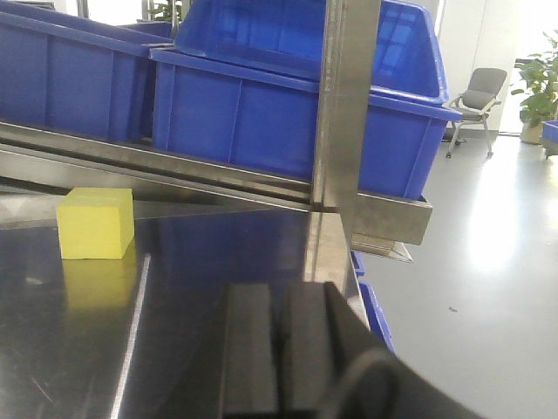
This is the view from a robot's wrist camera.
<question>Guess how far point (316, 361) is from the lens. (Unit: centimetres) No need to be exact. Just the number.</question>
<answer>8</answer>
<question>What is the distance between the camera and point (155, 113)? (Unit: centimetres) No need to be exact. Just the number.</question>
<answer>64</answer>
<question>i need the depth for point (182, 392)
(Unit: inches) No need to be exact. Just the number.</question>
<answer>3</answer>
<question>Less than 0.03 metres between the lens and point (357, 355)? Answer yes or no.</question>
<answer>no</answer>
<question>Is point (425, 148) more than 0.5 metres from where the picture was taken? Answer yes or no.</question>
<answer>yes</answer>
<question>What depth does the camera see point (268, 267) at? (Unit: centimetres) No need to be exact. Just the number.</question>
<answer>44</answer>
